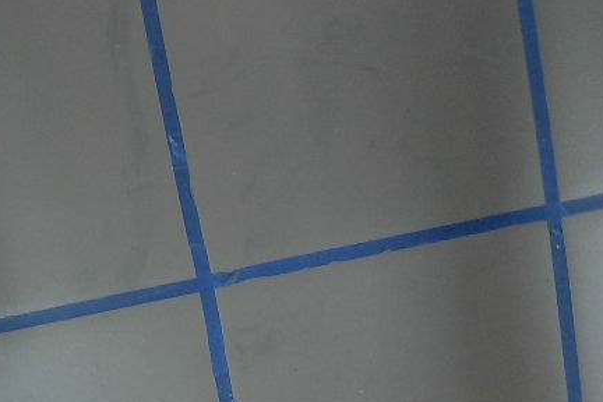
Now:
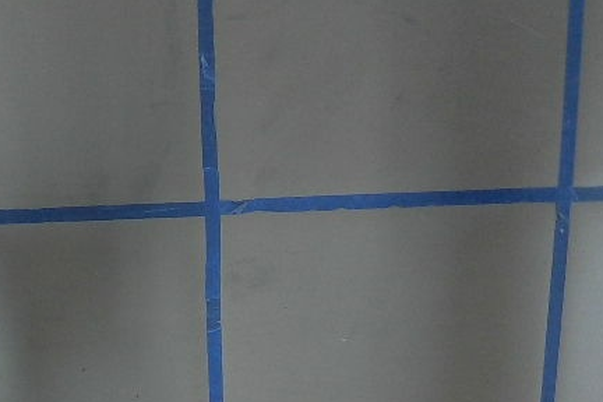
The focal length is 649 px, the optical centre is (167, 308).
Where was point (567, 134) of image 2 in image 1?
[544, 152]
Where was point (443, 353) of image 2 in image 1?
[462, 389]
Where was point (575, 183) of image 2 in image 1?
[562, 198]
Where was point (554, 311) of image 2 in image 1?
[566, 328]
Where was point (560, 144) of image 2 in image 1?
[539, 162]
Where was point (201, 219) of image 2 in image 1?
[196, 296]
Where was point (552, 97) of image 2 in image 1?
[522, 118]
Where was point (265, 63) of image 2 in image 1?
[234, 132]
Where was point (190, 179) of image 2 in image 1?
[178, 258]
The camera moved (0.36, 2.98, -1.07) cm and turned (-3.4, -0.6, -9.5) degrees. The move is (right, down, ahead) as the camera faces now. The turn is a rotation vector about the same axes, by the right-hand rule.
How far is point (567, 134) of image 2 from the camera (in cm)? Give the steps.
In image 1: (544, 152)
Lens distortion: small
With the camera's turn undone = (544, 152) rotated by (3.4, 0.6, 9.5) degrees = (583, 176)
Parallax in y = 176 - 134 = 42 px
Pixels from centre = 176 - 308 = -132 px
Depth = (focal length × move down - pixels from centre × move ahead) / parallax = (649 × 2.98 - (-132) × (-1.07)) / 42 = (1934.02 - 141.24) / 42 = 1792.78 / 42 = 42.7 cm
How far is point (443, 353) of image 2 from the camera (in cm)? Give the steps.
In image 1: (462, 389)
Lens distortion: small
With the camera's turn undone = (462, 389) rotated by (3.4, 0.6, 9.5) degrees = (454, 398)
Parallax in y = 398 - 353 = 45 px
Pixels from centre = 398 - 308 = 90 px
Depth = (focal length × move down - pixels from centre × move ahead) / parallax = (649 × 2.98 - 90 × (-1.07)) / 45 = (1934.02 - (-96.3)) / 45 = 2030.32 / 45 = 45.1 cm
